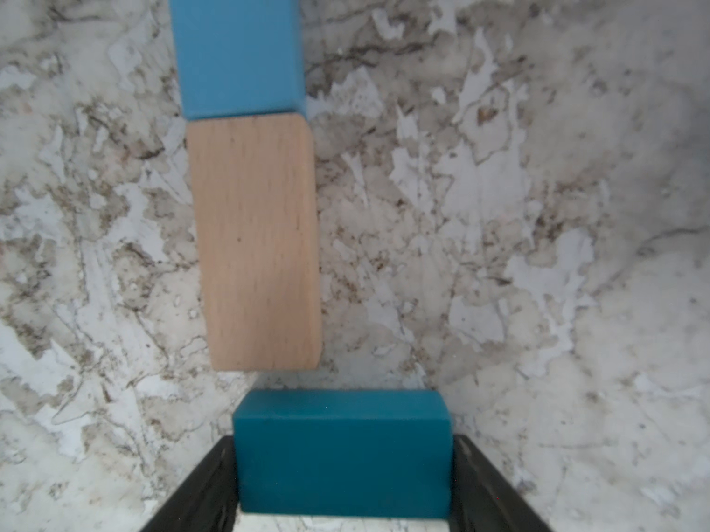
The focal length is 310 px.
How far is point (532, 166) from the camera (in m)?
0.084
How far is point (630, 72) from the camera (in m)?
0.079
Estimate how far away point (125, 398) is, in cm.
10.4
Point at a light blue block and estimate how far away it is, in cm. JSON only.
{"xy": [236, 58], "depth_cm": 7.2}
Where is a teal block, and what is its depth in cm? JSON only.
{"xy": [341, 465], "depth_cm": 8.3}
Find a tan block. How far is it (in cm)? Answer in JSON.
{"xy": [258, 242], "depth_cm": 7.8}
